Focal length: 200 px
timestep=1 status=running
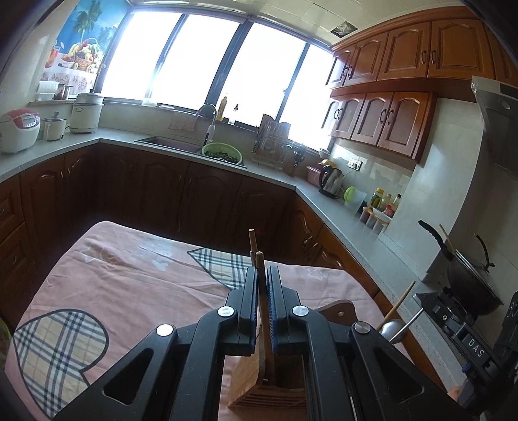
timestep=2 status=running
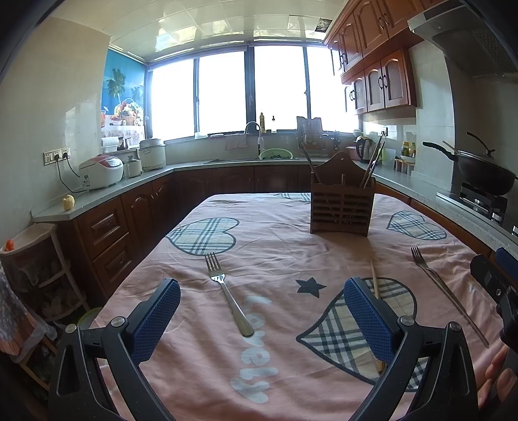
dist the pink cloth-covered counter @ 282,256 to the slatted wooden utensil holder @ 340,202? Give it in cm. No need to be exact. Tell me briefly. roughly 20 cm
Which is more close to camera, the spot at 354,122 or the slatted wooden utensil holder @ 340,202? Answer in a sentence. It's the slatted wooden utensil holder @ 340,202.
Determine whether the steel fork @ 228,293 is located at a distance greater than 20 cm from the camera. Yes.
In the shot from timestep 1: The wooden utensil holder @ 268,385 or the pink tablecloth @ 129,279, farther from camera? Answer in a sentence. The pink tablecloth sits farther back.
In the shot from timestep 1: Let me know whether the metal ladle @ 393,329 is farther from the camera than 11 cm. Yes.
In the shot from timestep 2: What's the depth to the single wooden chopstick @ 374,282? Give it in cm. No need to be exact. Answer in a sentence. I'd estimate 31 cm.
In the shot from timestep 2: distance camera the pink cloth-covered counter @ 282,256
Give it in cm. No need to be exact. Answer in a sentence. The camera is 41 cm from the pink cloth-covered counter @ 282,256.
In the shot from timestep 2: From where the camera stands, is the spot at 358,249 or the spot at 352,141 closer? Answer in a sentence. It's the spot at 358,249.
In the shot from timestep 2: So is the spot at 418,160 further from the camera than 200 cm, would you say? No.
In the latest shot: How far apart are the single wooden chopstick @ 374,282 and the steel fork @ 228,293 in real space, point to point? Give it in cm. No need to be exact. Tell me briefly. Approximately 26 cm.
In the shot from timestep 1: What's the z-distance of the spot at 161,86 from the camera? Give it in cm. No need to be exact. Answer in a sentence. I'd estimate 152 cm.
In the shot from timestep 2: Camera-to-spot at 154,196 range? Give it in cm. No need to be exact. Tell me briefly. Roughly 148 cm.
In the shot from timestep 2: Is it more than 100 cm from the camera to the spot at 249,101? Yes.
